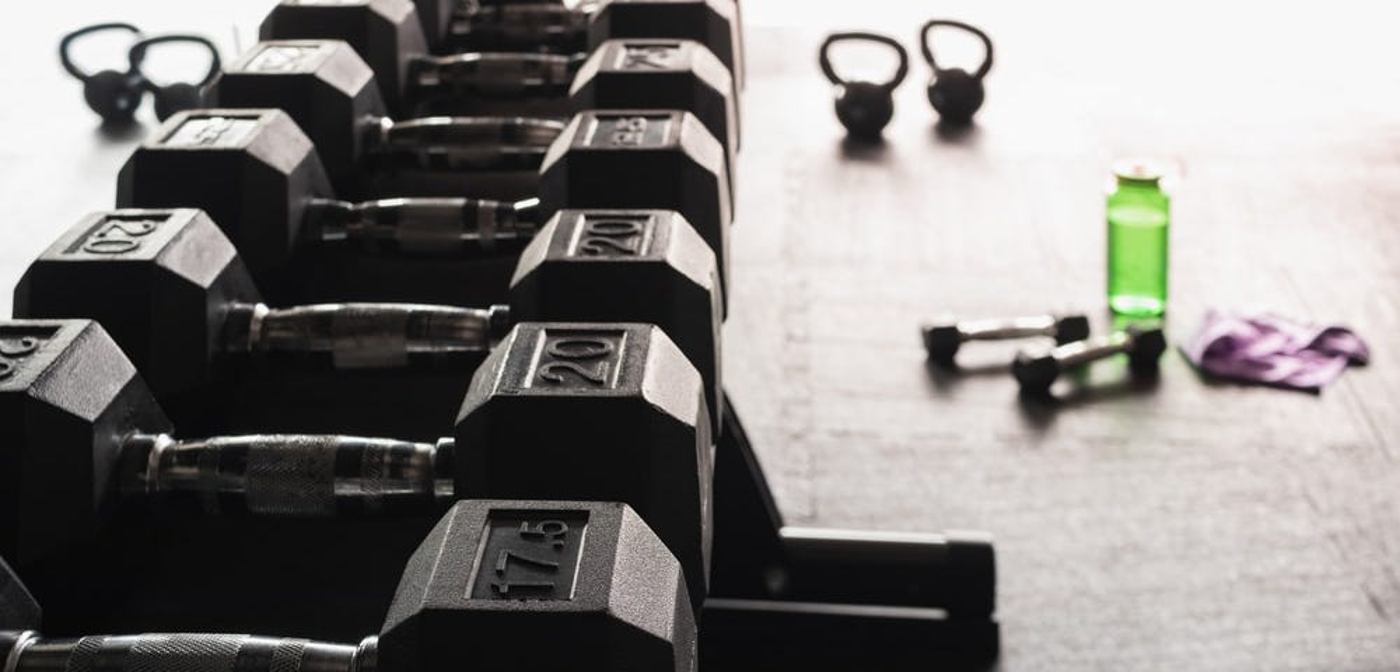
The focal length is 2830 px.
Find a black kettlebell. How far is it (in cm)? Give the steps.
Location: (864, 94)
Endpoints: (857, 32), (870, 139)
Size in the image = sqrt((870 - 857)**2 + (139 - 32)**2) = 108 px
Real size ~ 17.8 cm
Distance from the camera = focal length * real size / size in the image = 2830 * 17.8 / 108 = 466.4 cm
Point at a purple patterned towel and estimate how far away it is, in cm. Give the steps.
Location: (1274, 350)
Endpoints: (1183, 345), (1369, 357)
Size in the image = sqrt((1369 - 1183)**2 + (357 - 345)**2) = 186 px
Real size ~ 24.7 cm
Distance from the camera = focal length * real size / size in the image = 2830 * 24.7 / 186 = 375.8 cm
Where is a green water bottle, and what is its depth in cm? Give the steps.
Location: (1137, 240)
Endpoints: (1137, 161), (1137, 317)
Size in the image = 317 - 161 = 156 px
Real size ~ 21.7 cm
Distance from the camera = focal length * real size / size in the image = 2830 * 21.7 / 156 = 393.7 cm
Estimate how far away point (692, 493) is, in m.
2.098
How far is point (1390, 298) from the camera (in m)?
3.934
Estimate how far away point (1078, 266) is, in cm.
408.3
